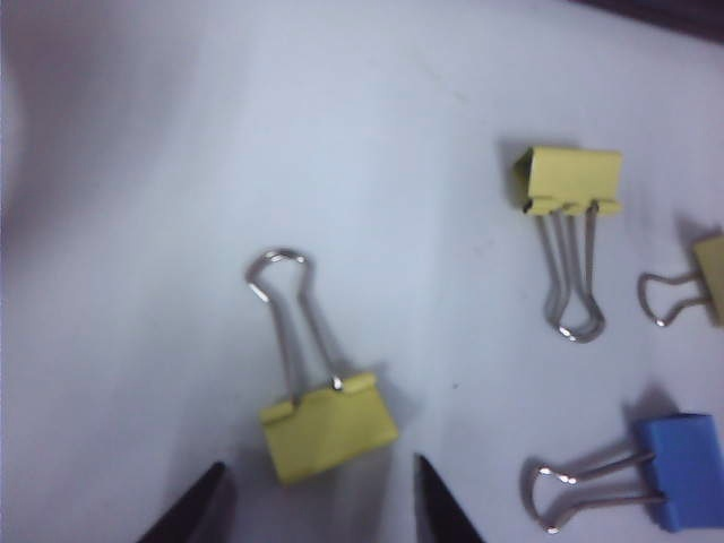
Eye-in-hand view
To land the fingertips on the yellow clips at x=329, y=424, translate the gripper 0 centimeters right, 0 centimeters up and 1 centimeter forward.
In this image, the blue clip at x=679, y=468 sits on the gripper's right.
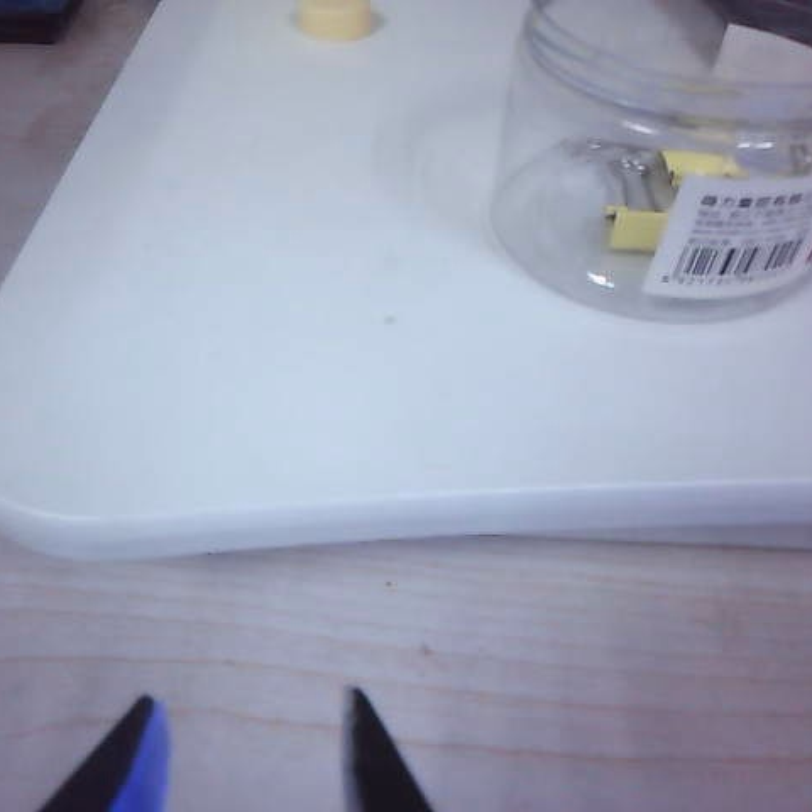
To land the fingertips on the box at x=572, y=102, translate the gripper 7 centimeters right, 5 centimeters up and 14 centimeters forward.
